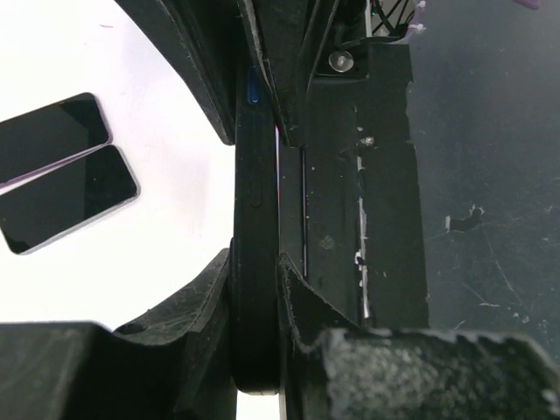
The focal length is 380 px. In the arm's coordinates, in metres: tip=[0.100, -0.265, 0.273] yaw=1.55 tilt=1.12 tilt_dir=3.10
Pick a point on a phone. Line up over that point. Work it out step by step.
Phone: at (31, 142)
Going straight down, the gripper lands at: (258, 256)
Offset right in the image ≈ -0.257 m
Offset up in the image ≈ 0.155 m
Image right, in the arm's axes = (cos(yaw), sin(yaw)) = (cos(1.55), sin(1.55)) = (0.021, 1.000)
Image up, in the arm's axes = (-sin(yaw), cos(yaw)) = (-1.000, 0.021)
Move = offset right * image right + offset up * image up = -0.257 * (0.021, 1.000) + 0.155 * (-1.000, 0.021) = (-0.160, -0.254) m
New position = tip + move = (0.100, -0.265) + (-0.160, -0.254) = (-0.060, -0.519) m
Distance to move = sqrt((-0.160)^2 + (-0.254)^2) = 0.300 m
Lined up to begin with (within 0.02 m)? 0.300 >= 0.02, so no
